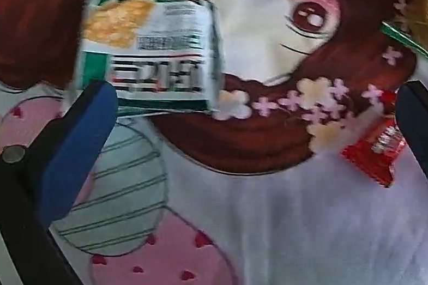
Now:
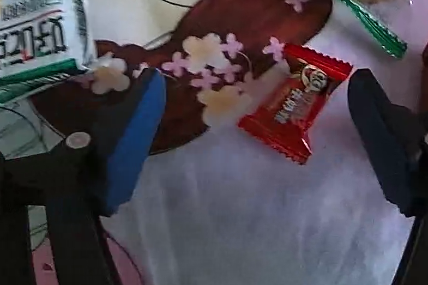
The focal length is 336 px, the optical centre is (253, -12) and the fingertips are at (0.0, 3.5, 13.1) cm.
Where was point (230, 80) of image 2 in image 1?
[335, 116]
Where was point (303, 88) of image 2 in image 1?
[395, 126]
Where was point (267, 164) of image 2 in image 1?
[358, 187]
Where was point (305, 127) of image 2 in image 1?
[393, 157]
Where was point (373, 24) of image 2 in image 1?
out of view
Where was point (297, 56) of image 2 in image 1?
[391, 101]
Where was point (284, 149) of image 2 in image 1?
[374, 175]
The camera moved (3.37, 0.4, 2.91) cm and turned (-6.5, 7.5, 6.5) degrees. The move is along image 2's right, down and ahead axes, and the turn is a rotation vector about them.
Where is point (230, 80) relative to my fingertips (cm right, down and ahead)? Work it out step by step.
In image 1: (335, 116)
Lens distortion: too large to triangulate
Estimated depth: about 12.9 cm
Right of the camera = (x - centre x) * depth / focal length = (230 - 253) * 12.9 / 336 = -0.9 cm
Down from the camera = (y - centre y) * depth / focal length = (80 - (-12)) * 12.9 / 336 = 3.5 cm
Offset = (right, down, depth) - fingertips = (-0.9, 3.5, 12.9) - (0.0, 3.5, 13.1) = (-0.9, 0.0, -0.2) cm
Would the fingertips close on that exact spot? yes
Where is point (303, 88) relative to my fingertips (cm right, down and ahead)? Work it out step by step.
In image 1: (395, 126)
Lens distortion: too large to triangulate
Estimated depth: about 11.6 cm
Right of the camera: about 1.8 cm
Down from the camera: about 3.6 cm
Offset = (right, down, depth) - fingertips = (1.8, 3.6, 11.6) - (0.0, 3.5, 13.1) = (1.8, 0.1, -1.5) cm
Would the fingertips close on that exact spot? yes
